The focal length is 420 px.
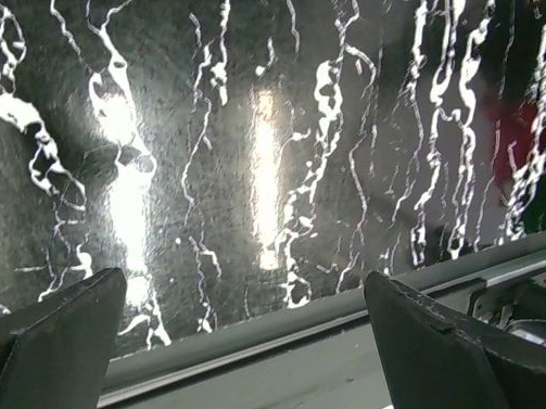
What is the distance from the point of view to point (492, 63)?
43.0 cm

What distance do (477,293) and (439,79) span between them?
26.3 centimetres

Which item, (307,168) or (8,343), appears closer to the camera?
(8,343)

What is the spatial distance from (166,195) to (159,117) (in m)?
0.05

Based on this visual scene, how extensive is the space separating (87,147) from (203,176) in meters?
0.08

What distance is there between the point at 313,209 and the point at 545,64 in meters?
0.33

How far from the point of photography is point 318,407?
0.41m

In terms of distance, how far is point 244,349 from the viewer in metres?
0.35

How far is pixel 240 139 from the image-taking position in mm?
305

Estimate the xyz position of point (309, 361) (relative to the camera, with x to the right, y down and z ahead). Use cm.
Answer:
(3.5, 14.8, 39.3)

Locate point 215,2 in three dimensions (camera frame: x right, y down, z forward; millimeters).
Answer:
(-37, -129, 273)

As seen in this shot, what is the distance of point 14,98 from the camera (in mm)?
226

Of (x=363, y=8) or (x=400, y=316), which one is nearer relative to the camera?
(x=400, y=316)

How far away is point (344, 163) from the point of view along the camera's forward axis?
0.36 metres

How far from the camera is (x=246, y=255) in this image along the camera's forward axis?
0.33m

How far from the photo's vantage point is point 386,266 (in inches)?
16.58

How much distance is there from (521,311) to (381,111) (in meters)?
0.35

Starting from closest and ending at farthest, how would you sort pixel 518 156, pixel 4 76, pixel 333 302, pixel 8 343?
pixel 8 343 < pixel 4 76 < pixel 333 302 < pixel 518 156

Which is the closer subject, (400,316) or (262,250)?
(400,316)

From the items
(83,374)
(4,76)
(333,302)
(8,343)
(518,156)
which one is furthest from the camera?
(518,156)

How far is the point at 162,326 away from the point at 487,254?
402 millimetres

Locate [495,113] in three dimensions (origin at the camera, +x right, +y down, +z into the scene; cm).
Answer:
(23.0, -9.4, 45.2)

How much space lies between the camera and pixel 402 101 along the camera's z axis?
37.9 cm
